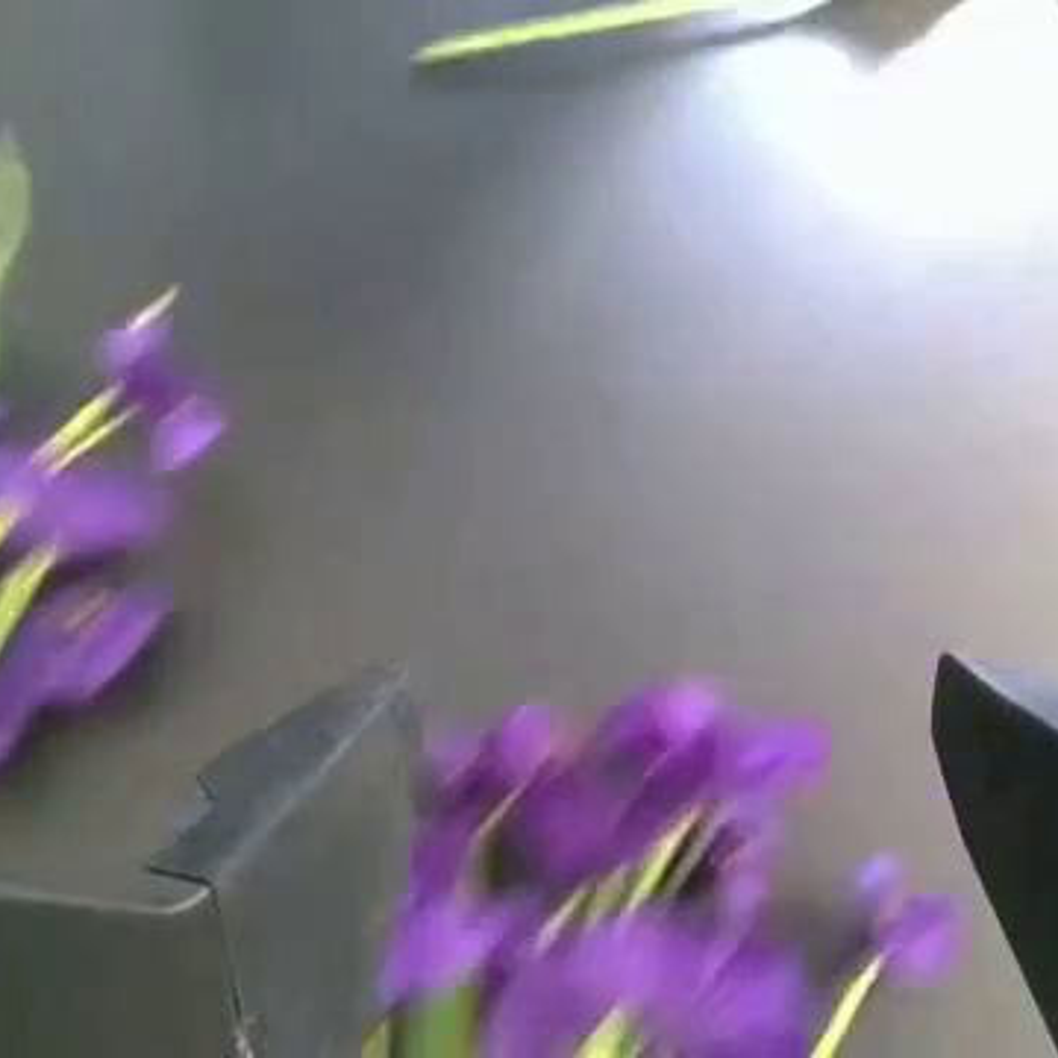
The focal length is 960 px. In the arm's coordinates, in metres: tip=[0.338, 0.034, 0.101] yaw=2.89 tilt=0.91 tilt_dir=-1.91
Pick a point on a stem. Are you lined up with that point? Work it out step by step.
Stem: pixel (874, 968)
Where the gripper would land, going straight down: (605, 883)
Gap right in the picture ≈ 0.058 m
Gap up in the picture ≈ -0.014 m
Picture right, in the arm's axes = (cos(yaw), sin(yaw)) = (cos(2.89), sin(2.89)) = (-0.969, 0.249)
Picture up, in the arm's axes = (-sin(yaw), cos(yaw)) = (-0.249, -0.969)
Move = gap right * picture right + gap up * picture up = 0.058 * (-0.969, 0.249) + (-0.014) * (-0.249, -0.969) = (-0.053, 0.028) m
New position = tip + move = (0.338, 0.034) + (-0.053, 0.028) = (0.285, 0.062) m
Length of the move = sqrt((-0.053)^2 + 0.028^2) = 0.060 m
Lined up (within 0.02 m)? 0.060 >= 0.02, so no
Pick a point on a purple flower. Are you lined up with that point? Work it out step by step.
Purple flower: pixel (98, 512)
Where the gripper would land, going straight down: (605, 883)
Gap right in the picture ≈ -0.106 m
Gap up in the picture ≈ 0.060 m
Picture right, in the arm's axes = (cos(yaw), sin(yaw)) = (cos(2.89), sin(2.89)) = (-0.969, 0.249)
Picture up, in the arm's axes = (-sin(yaw), cos(yaw)) = (-0.249, -0.969)
Move = gap right * picture right + gap up * picture up = -0.106 * (-0.969, 0.249) + 0.060 * (-0.249, -0.969) = (0.088, -0.085) m
New position = tip + move = (0.338, 0.034) + (0.088, -0.085) = (0.426, -0.051) m
Length of the move = sqrt(0.088^2 + (-0.085)^2) = 0.122 m
Lined up (within 0.02 m)? 0.122 >= 0.02, so no
